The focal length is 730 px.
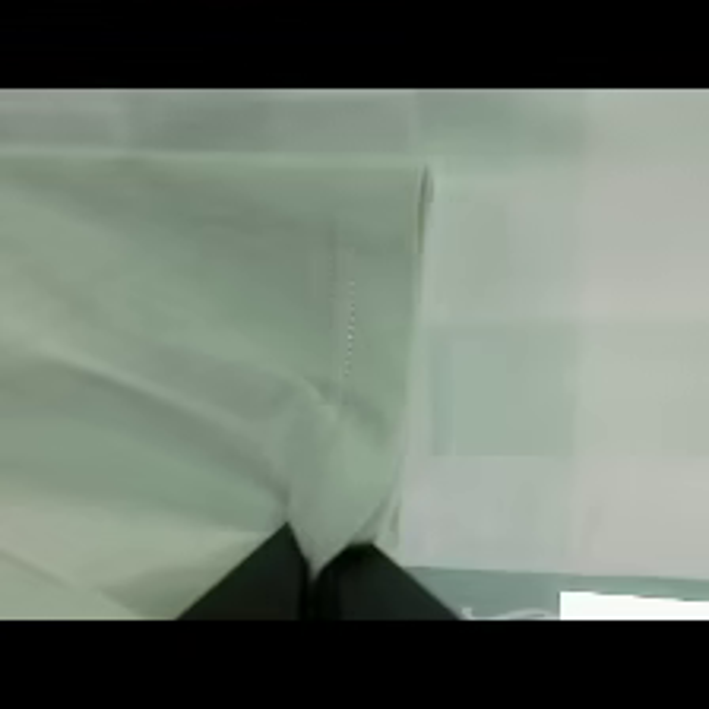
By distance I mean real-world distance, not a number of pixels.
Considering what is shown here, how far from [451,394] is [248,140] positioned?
0.099 m

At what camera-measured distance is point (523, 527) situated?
0.243 meters

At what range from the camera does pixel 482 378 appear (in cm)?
22.6

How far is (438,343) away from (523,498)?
0.198ft

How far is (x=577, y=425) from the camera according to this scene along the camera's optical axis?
226 mm

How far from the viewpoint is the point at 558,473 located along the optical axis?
0.233m

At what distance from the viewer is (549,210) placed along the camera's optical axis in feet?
0.665

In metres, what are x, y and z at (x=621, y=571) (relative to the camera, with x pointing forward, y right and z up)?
(0.242, 0.104, -0.059)

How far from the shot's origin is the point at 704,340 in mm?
208

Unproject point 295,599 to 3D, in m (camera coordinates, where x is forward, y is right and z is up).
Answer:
(0.150, -0.002, -0.043)

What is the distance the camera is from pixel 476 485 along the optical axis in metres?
0.240

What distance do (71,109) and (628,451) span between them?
19.9 centimetres

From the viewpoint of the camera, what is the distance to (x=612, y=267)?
8.08 inches

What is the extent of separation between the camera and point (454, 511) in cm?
24.5

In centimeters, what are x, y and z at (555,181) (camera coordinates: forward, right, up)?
(20.0, 6.8, 5.8)

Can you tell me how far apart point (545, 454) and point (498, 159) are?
9.2 centimetres

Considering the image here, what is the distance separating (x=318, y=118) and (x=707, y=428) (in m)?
0.147
